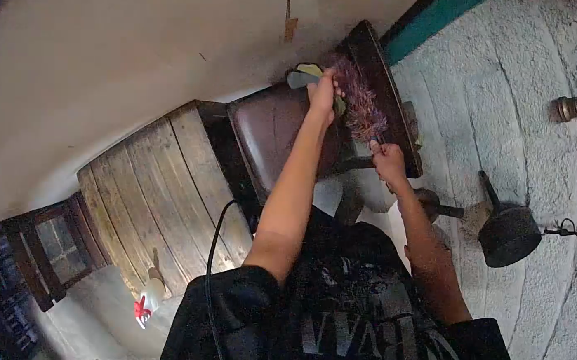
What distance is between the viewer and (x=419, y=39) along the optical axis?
63.9cm

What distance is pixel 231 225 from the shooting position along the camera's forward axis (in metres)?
0.810

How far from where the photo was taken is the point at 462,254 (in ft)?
2.637

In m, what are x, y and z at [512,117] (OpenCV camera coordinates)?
(0.531, -0.148, 0.411)

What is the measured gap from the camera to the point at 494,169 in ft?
1.727

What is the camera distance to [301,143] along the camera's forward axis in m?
0.431

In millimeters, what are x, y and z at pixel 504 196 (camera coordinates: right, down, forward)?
(589, 49, 507)

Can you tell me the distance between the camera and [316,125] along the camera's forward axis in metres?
0.447

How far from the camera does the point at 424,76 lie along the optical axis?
72.0 cm

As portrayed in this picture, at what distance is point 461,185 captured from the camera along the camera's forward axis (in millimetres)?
726

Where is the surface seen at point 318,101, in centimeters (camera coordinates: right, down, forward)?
(5.5, -14.7, 45.7)

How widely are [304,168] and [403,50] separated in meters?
0.671

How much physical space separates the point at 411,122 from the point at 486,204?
1.234ft

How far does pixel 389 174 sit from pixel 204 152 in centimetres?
55.4

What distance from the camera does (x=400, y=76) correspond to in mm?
887
